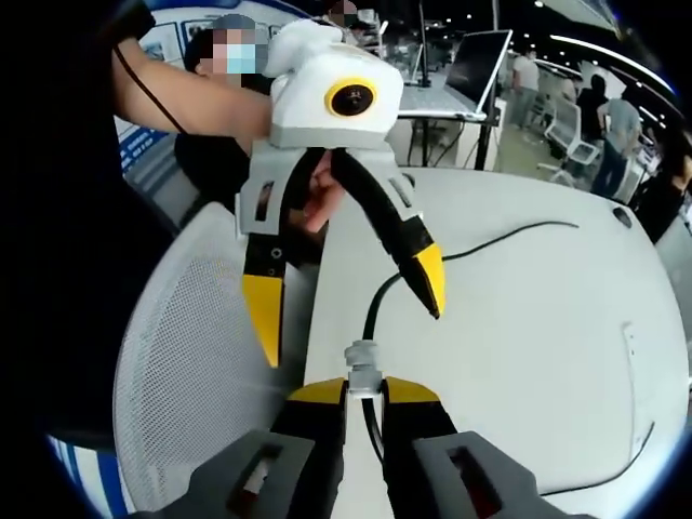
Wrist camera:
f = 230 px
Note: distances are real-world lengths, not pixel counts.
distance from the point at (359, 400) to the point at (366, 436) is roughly 44 millimetres
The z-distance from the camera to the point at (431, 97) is 463 millimetres.
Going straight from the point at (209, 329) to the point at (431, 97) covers 694 millimetres.
